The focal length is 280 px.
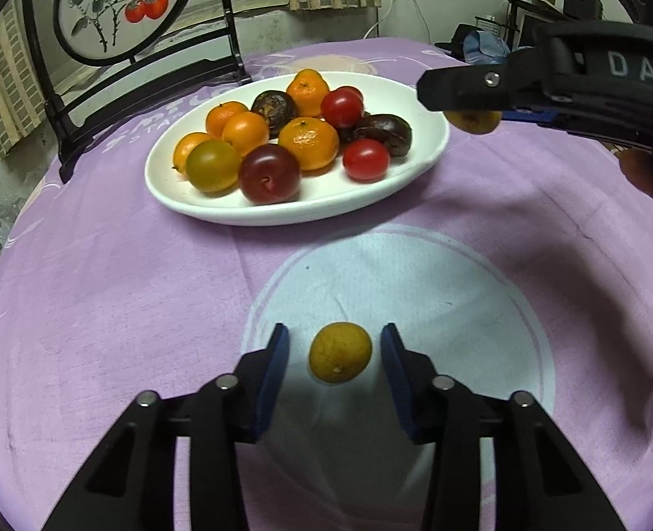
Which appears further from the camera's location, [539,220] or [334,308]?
[539,220]

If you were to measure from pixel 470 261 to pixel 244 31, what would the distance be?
109.3cm

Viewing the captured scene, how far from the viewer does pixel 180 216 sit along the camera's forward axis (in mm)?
185

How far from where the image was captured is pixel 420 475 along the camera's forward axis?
0.086 meters

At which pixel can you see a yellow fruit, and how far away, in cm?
(340,352), 10.3 cm

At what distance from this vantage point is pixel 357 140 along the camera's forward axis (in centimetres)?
16.9

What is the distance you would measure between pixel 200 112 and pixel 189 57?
263mm

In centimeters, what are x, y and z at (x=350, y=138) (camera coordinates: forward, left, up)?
(18.7, -1.7, 9.3)

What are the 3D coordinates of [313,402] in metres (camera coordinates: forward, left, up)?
(0.111, 0.006, -0.060)

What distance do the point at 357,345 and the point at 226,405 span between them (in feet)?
0.183

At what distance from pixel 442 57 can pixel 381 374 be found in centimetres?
56.7

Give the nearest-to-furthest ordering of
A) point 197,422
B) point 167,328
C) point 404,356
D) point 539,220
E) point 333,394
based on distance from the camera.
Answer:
point 197,422 → point 404,356 → point 333,394 → point 167,328 → point 539,220

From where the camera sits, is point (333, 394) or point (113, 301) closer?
point (333, 394)

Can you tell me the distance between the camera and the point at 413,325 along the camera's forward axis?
0.425 feet

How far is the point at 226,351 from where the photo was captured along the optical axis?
4.99 inches

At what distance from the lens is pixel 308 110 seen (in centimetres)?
23.3

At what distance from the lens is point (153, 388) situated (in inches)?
4.48

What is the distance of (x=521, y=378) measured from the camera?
10.5cm
